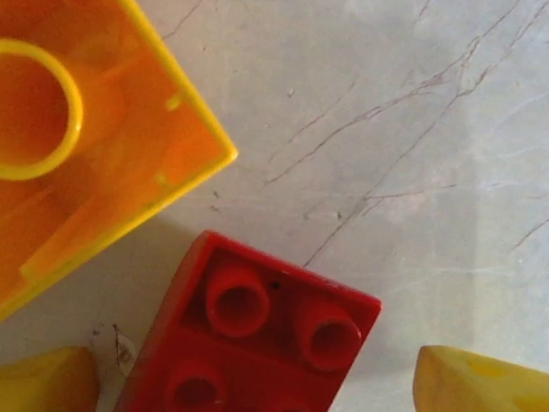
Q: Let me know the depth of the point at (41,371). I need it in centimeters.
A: About 7.7 cm
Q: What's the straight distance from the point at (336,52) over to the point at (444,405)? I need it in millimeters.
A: About 65 mm
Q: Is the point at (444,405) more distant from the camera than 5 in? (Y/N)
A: N
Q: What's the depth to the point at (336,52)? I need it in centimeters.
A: About 8.7 cm
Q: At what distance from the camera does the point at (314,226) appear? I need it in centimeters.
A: About 9.4 cm
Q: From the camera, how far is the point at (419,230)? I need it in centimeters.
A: About 9.9 cm
